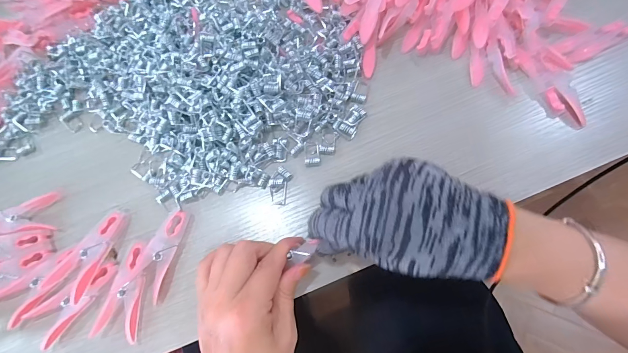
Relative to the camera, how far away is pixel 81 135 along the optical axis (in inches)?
12.71

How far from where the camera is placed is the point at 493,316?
0.419 metres

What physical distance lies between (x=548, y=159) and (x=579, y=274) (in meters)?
0.120

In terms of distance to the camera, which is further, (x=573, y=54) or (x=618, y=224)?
(x=618, y=224)

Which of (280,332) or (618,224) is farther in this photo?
(618,224)

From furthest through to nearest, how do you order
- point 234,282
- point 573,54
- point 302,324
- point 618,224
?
point 618,224 → point 302,324 → point 573,54 → point 234,282

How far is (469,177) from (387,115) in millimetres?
94

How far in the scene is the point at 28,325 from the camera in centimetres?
28.1

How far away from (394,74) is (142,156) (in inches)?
10.22

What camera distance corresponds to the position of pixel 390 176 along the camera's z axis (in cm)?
21.3

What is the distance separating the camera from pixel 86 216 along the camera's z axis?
30.2 centimetres

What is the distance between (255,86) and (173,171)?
0.110m

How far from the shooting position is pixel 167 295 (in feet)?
0.917

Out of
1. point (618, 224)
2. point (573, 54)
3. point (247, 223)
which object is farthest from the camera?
point (618, 224)

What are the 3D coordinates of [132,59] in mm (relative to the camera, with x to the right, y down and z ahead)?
(-184, -118, 326)

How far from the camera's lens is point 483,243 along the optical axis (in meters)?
0.200

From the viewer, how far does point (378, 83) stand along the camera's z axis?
32.0 cm

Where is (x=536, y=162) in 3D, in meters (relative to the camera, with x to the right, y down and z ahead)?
(0.199, -0.013, 0.289)

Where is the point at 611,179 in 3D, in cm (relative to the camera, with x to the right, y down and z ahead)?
(89.2, 0.9, 96.8)

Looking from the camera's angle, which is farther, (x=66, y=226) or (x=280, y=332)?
(x=66, y=226)

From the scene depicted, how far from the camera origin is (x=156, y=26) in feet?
1.094

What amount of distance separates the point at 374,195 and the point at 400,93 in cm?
15.4

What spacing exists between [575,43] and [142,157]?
0.433 m
